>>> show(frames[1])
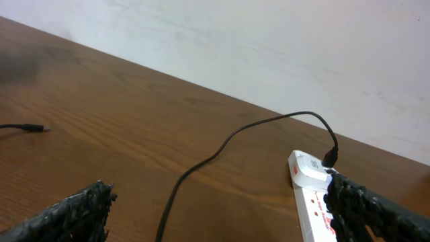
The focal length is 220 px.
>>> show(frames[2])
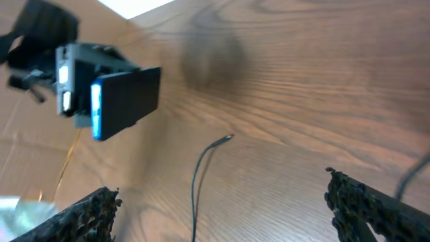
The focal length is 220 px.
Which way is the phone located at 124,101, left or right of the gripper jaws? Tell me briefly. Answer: Easy: left.
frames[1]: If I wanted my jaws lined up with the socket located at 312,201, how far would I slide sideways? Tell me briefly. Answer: 142 mm to the right.
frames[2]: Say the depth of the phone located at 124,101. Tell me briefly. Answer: Roughly 276 mm.
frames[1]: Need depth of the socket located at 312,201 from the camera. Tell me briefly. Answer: It's about 310 mm away.
